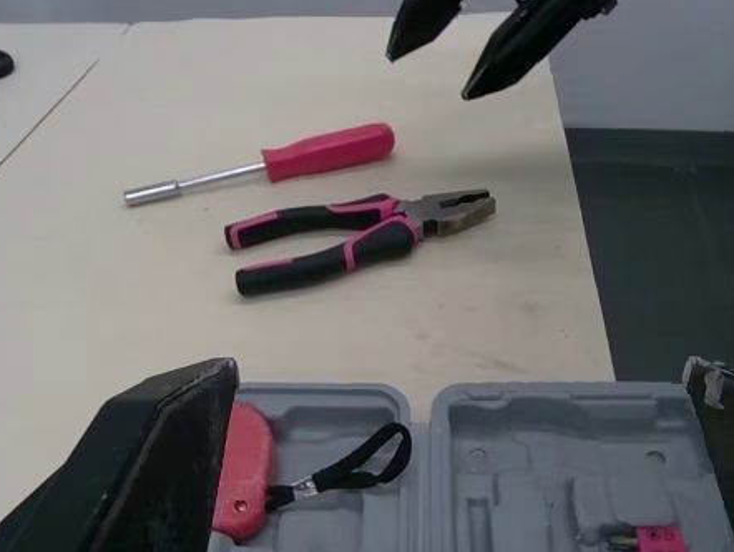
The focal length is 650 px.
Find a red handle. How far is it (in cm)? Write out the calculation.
Pixel: (366, 143)
Endpoints: (265, 166), (393, 137)
Size in the image = √((393 − 265)² + (166 − 137)²) = 131 px
Physical size ≈ 8.6 cm
Depth = focal length × physical size / size in the image = 650 × 8.6 / 131 = 42.7 cm
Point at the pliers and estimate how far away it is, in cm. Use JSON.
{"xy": [396, 223], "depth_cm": 35.6}
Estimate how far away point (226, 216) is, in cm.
39.4
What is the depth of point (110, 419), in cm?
7.3
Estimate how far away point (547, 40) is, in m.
0.331
